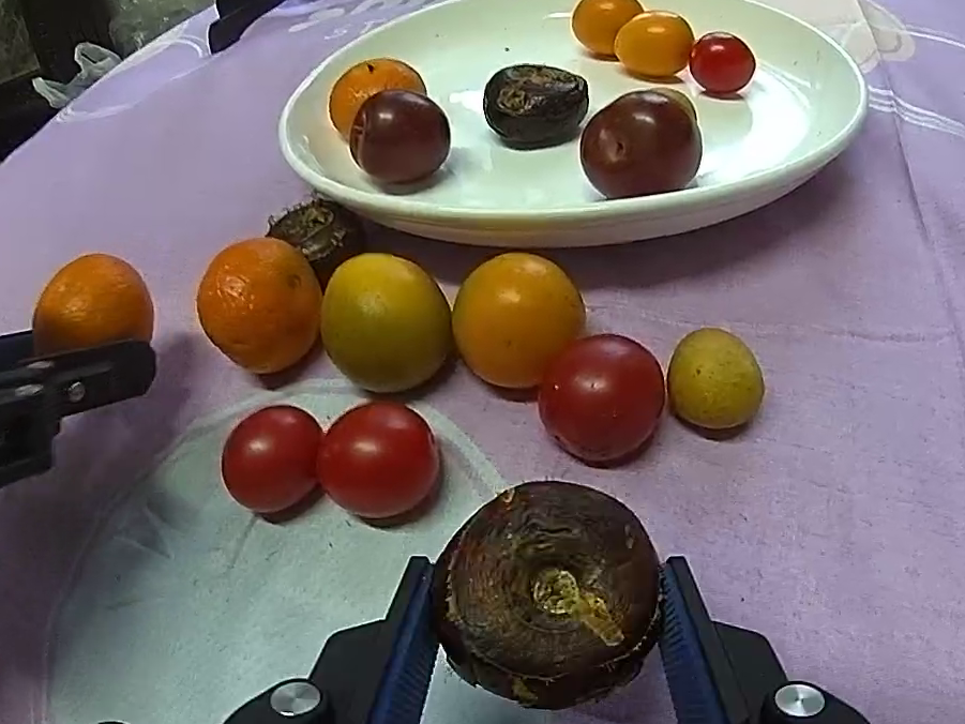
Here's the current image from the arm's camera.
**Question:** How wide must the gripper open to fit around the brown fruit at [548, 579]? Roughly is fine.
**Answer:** 38 millimetres

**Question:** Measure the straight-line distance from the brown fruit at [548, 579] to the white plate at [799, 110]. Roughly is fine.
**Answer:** 245 millimetres

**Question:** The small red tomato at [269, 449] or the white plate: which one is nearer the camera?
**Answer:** the small red tomato

